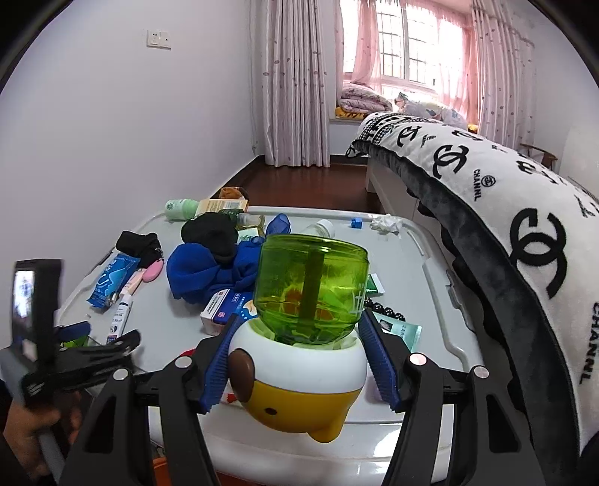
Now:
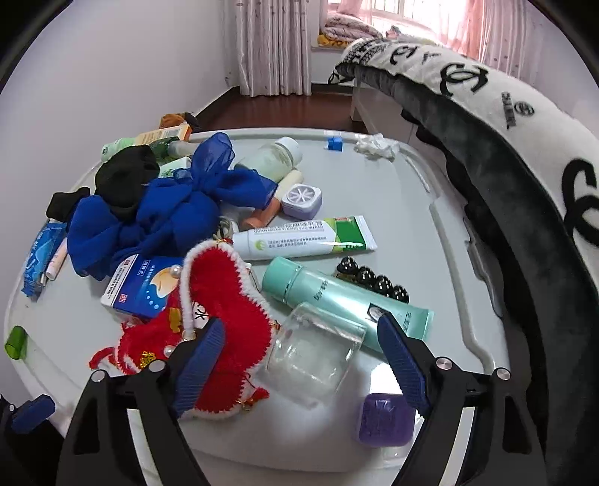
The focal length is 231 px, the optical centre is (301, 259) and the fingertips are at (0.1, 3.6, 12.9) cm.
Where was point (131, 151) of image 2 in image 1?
[217, 217]
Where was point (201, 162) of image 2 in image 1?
[271, 234]
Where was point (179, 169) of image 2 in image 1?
[255, 237]
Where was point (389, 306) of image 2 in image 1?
[392, 321]
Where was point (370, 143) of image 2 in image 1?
[381, 222]
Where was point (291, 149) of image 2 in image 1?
[328, 228]
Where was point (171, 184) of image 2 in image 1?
[253, 246]
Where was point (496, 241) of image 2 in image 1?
[474, 284]
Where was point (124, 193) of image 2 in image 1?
[221, 246]
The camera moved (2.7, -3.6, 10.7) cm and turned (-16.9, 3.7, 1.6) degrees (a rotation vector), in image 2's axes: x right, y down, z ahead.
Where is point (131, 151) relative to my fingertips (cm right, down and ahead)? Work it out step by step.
Match in image 1: (217, 217)
Lens distortion: too large to triangulate
Depth by eye ≈ 16.2 cm
Right of the camera ≈ -16.8 cm
Down from the camera ≈ -10.6 cm
From the fingertips = (right, down, depth) - fingertips = (-16.8, -10.6, 16.2) - (0.1, 3.6, 12.9) = (-16.9, -14.2, 3.3) cm
Between the fingers? no
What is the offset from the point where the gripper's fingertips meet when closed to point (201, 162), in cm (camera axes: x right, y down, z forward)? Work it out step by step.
Match in image 1: (271, 234)
Lens distortion: too large to triangulate
Depth by eye ≈ 17.8 cm
Right of the camera ≈ -8.9 cm
Down from the camera ≈ -8.6 cm
From the fingertips = (right, down, depth) - fingertips = (-8.9, -8.6, 17.8) - (0.1, 3.6, 12.9) = (-9.0, -12.2, 4.9) cm
Between the fingers? no
